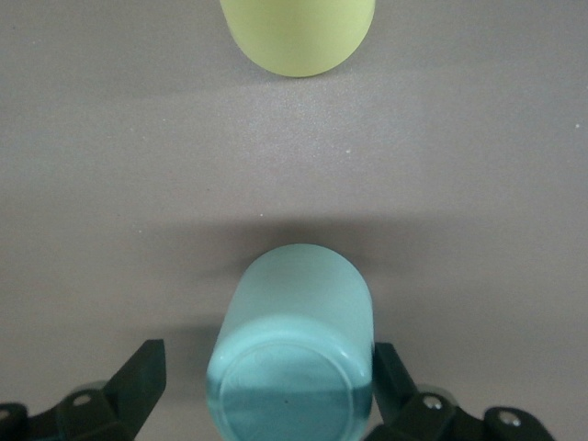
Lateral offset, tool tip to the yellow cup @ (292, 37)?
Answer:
0.9 centimetres to the right
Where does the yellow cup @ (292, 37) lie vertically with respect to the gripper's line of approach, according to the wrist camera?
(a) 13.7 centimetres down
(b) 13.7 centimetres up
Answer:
(b)
